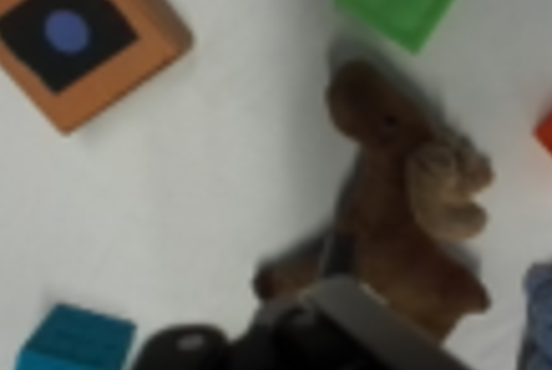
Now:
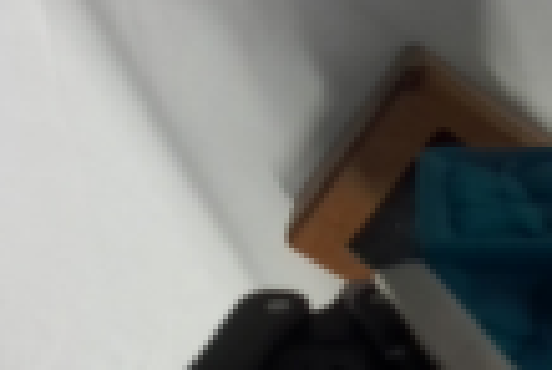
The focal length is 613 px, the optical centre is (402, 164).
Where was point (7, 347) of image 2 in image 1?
out of view
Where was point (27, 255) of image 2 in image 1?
out of view
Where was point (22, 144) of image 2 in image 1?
out of view
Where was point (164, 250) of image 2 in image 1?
out of view
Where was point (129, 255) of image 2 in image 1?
out of view
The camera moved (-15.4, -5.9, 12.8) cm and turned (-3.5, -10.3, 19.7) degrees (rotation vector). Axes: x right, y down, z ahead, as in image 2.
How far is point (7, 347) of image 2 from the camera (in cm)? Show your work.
In image 1: out of view, so can't triangulate
Depth by eye ≈ 28.8 cm
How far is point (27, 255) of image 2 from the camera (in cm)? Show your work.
In image 1: out of view, so can't triangulate
Depth by eye ≈ 27.1 cm
